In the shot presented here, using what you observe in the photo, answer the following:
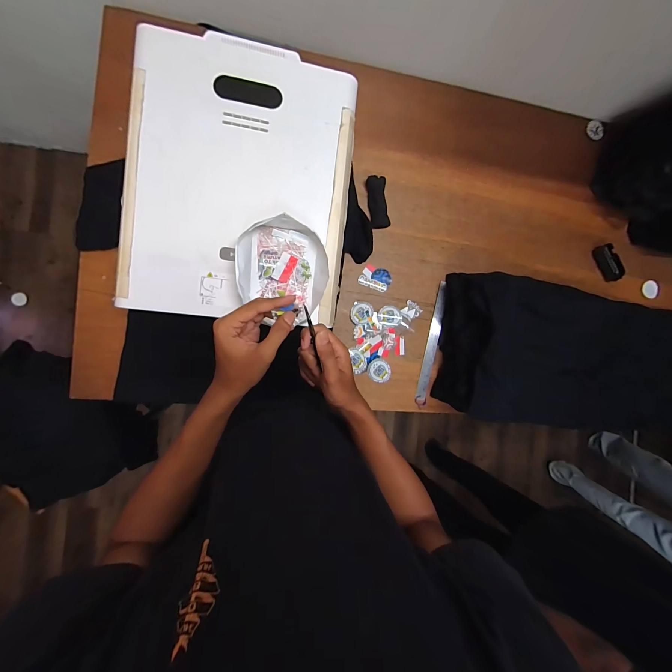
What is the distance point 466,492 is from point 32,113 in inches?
107.16

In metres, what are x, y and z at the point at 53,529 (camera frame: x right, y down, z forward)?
(-1.306, 0.896, 1.336)

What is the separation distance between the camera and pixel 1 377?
0.852 metres

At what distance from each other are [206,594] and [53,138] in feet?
6.607

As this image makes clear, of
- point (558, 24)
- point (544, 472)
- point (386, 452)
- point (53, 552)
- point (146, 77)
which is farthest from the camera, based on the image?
point (544, 472)

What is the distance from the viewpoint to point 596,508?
4.951ft

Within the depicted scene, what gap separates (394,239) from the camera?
760mm

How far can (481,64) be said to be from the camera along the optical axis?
2.904ft

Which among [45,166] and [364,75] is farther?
[45,166]

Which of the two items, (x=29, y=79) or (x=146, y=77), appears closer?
(x=146, y=77)

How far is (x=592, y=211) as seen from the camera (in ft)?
2.830

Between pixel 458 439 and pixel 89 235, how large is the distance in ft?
5.781

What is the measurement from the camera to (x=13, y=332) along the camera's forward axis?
1332mm

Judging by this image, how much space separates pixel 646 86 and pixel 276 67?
98.1 centimetres

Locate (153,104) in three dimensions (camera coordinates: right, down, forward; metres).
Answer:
(-0.325, -0.413, 0.514)

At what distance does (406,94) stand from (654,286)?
0.940m

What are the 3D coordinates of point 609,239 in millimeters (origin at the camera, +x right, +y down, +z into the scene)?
(801, -282, 845)

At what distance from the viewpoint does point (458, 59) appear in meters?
0.909

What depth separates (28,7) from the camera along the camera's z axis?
1.132 m

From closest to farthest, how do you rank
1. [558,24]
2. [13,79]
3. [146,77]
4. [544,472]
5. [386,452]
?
1. [386,452]
2. [146,77]
3. [558,24]
4. [13,79]
5. [544,472]

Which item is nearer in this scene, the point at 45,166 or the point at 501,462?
the point at 45,166

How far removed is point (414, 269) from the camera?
780 mm

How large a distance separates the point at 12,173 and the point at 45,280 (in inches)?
19.84
